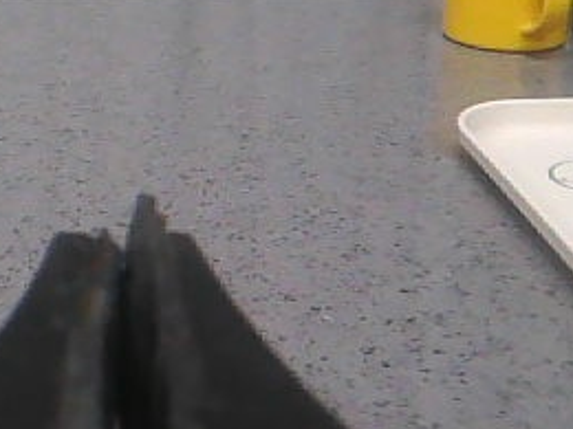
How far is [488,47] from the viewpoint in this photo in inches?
24.32

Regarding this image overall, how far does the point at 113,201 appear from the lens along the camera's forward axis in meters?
0.41

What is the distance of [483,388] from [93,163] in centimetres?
19.5

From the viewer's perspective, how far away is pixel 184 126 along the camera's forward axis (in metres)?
0.49

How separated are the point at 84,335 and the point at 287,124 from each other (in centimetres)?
40.2

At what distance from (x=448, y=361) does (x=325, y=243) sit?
0.252 ft

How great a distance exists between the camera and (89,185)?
0.42m

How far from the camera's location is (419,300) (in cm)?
35.4

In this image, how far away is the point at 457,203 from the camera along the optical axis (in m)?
0.42

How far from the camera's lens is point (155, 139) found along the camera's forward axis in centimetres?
47.0

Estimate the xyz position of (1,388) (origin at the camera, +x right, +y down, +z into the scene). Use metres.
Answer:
(-0.022, 0.014, 0.084)

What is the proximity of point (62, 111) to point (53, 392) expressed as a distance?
0.43 meters

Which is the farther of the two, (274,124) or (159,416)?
(274,124)

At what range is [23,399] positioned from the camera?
0.08 metres

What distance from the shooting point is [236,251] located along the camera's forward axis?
0.38 metres

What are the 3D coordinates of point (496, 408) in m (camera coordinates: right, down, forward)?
(0.054, 0.049, 0.305)

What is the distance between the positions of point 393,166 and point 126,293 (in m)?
0.34

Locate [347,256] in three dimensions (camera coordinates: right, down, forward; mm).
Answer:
(20, 14, 378)

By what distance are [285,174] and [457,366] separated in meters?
0.14
